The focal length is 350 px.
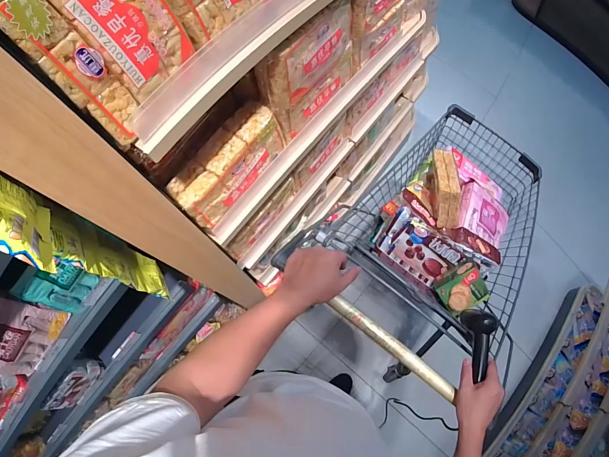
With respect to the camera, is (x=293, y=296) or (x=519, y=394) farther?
(x=519, y=394)

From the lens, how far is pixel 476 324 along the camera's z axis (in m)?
0.547

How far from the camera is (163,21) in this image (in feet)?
0.972

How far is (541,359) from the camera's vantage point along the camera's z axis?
1.210 meters

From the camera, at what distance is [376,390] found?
133.7 cm

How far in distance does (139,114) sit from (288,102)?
296 mm

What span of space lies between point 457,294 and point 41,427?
4.169 ft

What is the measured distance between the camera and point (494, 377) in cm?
48.7

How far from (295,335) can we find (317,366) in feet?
0.553

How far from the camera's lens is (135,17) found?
0.870 feet

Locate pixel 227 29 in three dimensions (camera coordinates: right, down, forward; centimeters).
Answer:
(-7.7, -23.9, 36.4)

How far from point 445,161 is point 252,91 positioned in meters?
0.643

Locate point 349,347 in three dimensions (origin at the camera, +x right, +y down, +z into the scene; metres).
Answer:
(0.201, 0.485, 1.412)

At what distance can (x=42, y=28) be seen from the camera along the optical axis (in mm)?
198

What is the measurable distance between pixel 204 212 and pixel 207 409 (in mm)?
333

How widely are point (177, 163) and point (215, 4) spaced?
1.088ft

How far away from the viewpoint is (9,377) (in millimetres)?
464

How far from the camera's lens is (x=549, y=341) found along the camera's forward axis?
1249 millimetres

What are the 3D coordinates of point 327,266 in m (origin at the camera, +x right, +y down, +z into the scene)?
(0.037, 0.059, 0.565)
